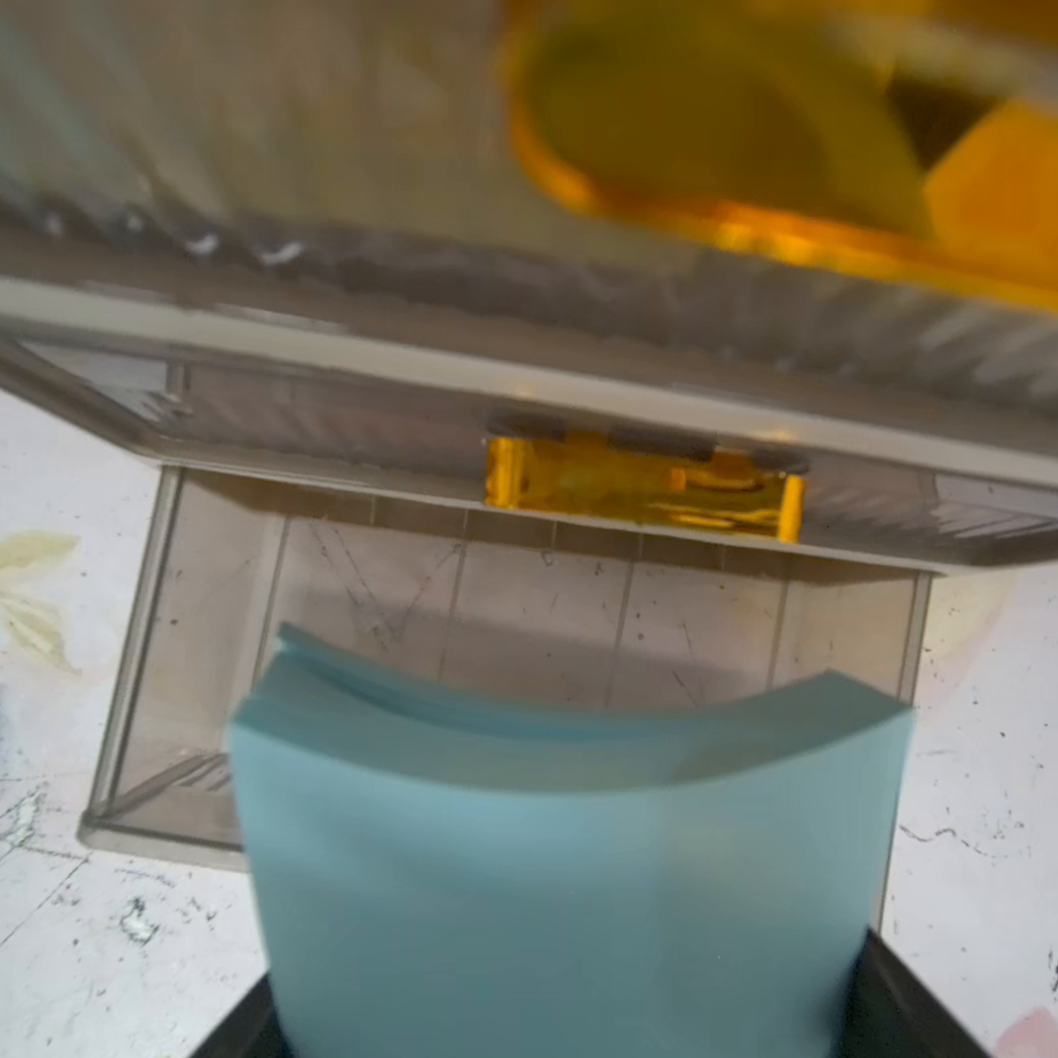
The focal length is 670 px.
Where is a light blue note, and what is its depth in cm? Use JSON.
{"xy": [645, 1033], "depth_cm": 7.1}
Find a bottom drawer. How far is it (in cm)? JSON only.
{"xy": [546, 611], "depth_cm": 23.0}
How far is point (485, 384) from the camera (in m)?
0.074
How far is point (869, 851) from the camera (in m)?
0.078
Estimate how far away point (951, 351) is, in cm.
6.7
